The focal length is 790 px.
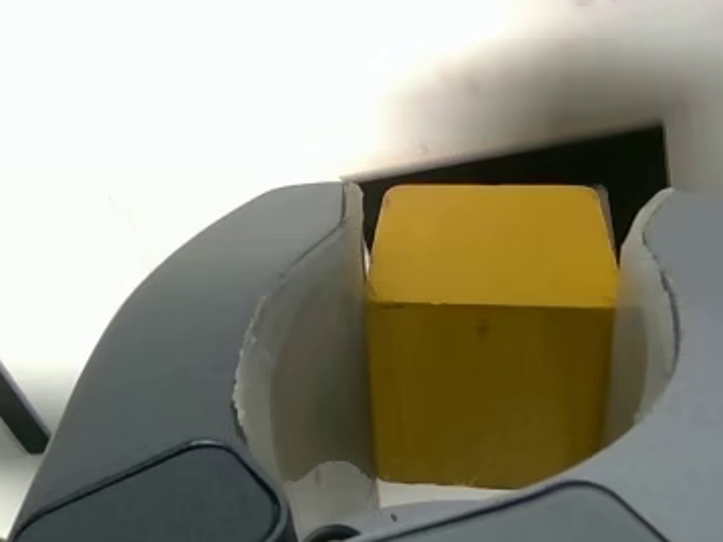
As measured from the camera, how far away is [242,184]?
0.26 meters

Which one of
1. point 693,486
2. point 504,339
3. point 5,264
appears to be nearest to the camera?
point 693,486

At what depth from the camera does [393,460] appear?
0.417 ft

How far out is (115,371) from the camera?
8.5 cm

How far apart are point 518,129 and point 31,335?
0.21 metres

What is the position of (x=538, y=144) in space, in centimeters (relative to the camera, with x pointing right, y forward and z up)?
(5.3, 23.5, 3.8)

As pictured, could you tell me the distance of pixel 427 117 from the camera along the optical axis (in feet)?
0.77

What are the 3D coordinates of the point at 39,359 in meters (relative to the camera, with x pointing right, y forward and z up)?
(-0.133, 0.324, -0.037)

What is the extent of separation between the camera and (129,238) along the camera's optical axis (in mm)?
279

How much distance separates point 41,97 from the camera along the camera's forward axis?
251 millimetres

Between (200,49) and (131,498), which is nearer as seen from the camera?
(131,498)

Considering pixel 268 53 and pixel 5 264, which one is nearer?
pixel 268 53

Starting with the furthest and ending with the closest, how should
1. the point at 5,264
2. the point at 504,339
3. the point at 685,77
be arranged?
the point at 5,264 > the point at 685,77 > the point at 504,339

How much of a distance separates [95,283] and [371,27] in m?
0.14

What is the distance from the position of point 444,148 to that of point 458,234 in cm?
11.6

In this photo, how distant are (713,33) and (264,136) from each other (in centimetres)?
13.2

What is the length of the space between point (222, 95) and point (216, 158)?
0.02 meters

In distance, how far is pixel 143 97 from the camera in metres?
0.25

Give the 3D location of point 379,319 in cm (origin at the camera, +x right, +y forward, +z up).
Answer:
(0.3, 11.8, -0.7)

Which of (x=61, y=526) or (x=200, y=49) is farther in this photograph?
(x=200, y=49)

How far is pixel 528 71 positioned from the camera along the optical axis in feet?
0.73

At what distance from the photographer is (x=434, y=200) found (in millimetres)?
139

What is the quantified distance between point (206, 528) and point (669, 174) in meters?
0.20
